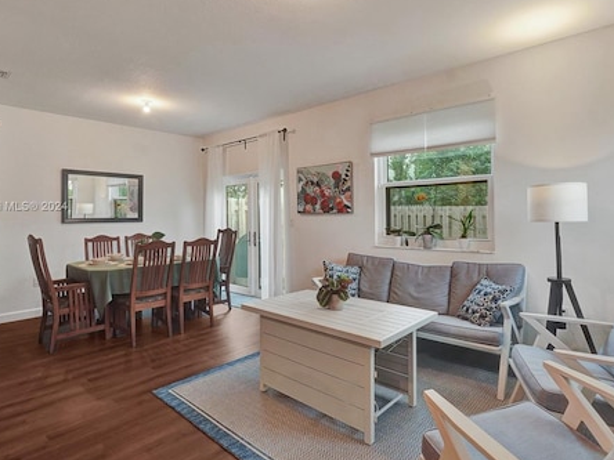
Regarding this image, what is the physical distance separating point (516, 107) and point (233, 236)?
340 centimetres

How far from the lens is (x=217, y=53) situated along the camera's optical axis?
3133 mm

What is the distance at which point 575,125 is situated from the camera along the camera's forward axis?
276 centimetres

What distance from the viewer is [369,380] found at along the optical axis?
2098mm

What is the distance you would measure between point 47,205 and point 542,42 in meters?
5.73

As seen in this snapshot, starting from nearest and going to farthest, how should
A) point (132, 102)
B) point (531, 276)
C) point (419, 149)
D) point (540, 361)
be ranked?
point (540, 361) < point (531, 276) < point (419, 149) < point (132, 102)

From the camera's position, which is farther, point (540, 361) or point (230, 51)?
point (230, 51)

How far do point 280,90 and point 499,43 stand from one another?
2197 millimetres

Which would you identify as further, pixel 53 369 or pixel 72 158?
pixel 72 158

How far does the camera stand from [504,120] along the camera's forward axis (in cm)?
312

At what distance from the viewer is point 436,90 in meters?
3.53

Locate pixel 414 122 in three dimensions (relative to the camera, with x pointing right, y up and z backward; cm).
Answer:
(109, 109, -369)

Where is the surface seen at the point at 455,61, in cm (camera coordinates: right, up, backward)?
(134, 151, -322)

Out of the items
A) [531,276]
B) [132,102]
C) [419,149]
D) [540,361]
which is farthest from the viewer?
[132,102]

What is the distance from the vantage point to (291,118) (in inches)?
195

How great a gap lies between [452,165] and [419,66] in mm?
974

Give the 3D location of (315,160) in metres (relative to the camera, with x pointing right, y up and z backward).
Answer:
(0.12, 0.87, -4.67)

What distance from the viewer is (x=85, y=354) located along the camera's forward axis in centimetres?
360

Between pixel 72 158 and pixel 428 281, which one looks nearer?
pixel 428 281

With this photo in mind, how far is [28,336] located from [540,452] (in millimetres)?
4654

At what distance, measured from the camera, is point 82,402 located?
2.70 meters

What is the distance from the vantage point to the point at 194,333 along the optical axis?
13.6 ft

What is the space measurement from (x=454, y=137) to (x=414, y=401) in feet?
7.52
